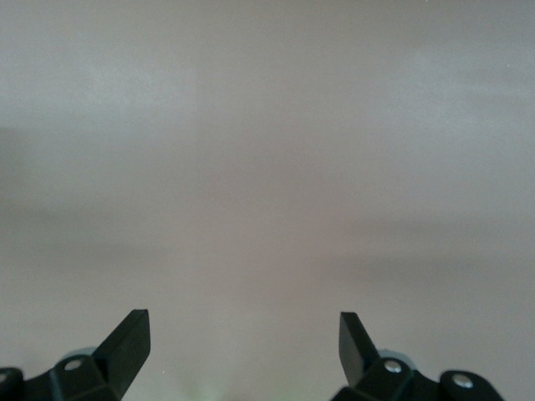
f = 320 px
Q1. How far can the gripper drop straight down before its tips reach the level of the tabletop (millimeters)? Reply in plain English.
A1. The tool tip's height over the tabletop is 410 millimeters.

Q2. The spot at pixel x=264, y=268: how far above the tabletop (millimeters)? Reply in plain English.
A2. The spot at pixel x=264, y=268 is 0 millimeters above the tabletop.

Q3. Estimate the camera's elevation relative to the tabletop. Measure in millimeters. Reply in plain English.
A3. The lens's height over the tabletop is 559 millimeters.

